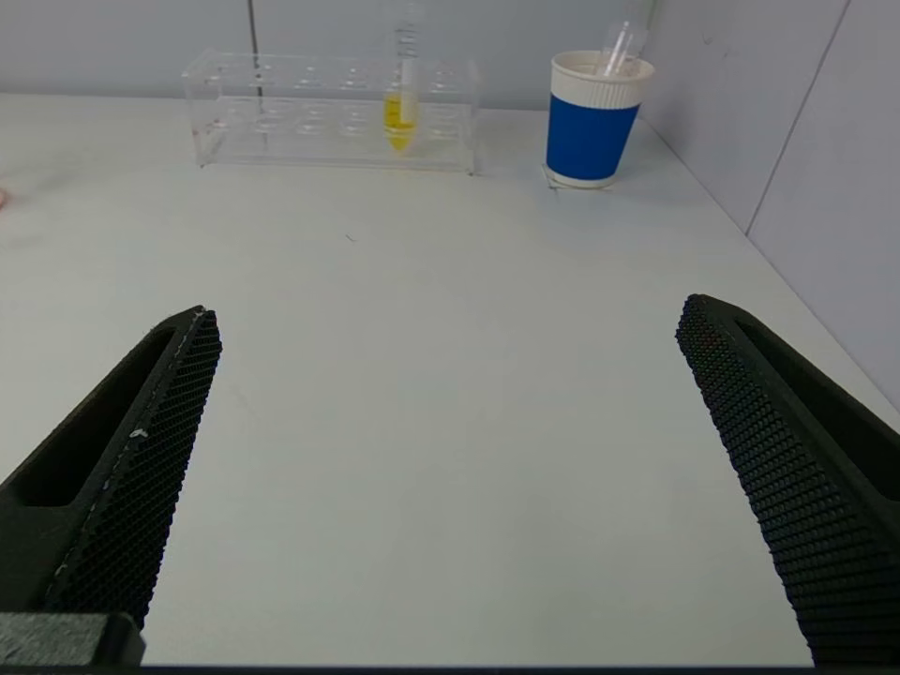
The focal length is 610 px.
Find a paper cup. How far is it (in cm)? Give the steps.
Position in the image: (595, 99)
Edge pixels: (550, 117), (633, 122)
Size in pixels = √((633 − 550)² + (122 − 117)²) = 83 px
Real size ≈ 6.3 cm
Depth = focal length × real size ÷ size in pixels = 610 × 6.3 ÷ 83 = 46.3 cm
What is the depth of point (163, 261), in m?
0.398
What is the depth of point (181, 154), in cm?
53.5
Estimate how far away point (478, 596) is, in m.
0.227
